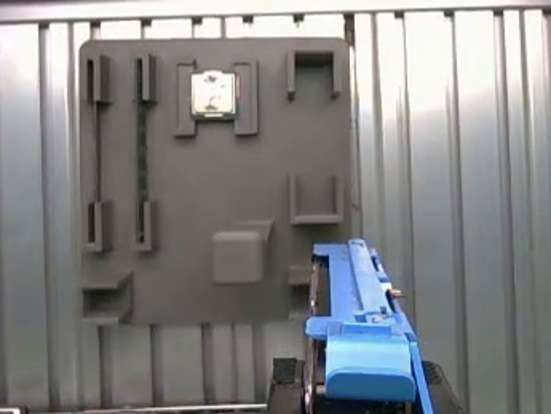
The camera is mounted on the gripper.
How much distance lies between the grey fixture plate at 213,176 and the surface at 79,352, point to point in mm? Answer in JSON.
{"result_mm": 173}

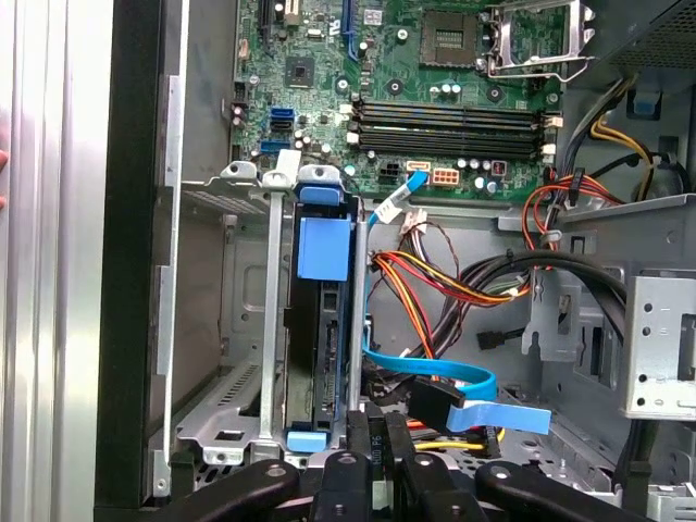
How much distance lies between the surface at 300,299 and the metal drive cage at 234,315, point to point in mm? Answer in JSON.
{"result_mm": 167}

